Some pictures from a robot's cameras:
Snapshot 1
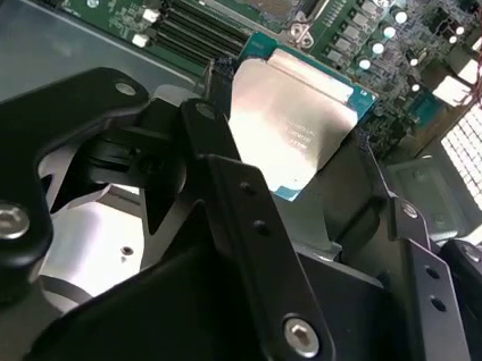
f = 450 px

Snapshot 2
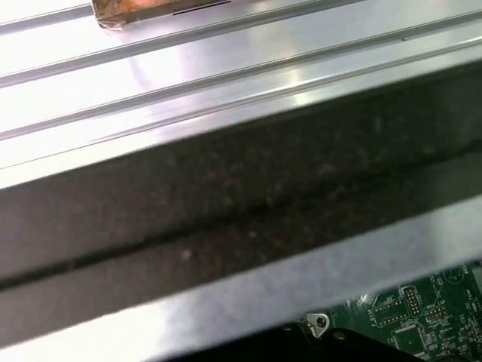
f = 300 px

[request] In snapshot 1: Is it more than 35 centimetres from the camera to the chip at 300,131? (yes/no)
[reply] no
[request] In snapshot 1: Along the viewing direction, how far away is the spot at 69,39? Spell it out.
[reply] twenty-nine centimetres
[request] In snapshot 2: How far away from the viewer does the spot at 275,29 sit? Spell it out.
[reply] twenty-two centimetres
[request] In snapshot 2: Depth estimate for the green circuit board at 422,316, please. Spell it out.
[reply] seventeen centimetres
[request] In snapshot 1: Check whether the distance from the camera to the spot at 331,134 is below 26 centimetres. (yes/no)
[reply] yes
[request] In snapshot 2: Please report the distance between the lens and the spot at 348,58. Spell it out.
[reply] twenty-one centimetres
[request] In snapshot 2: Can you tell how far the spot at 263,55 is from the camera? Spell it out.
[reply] twenty-one centimetres
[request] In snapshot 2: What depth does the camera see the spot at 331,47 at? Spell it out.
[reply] twenty-two centimetres
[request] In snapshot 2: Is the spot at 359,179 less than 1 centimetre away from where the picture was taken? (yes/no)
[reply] no
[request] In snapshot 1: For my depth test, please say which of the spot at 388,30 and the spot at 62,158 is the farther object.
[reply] the spot at 388,30
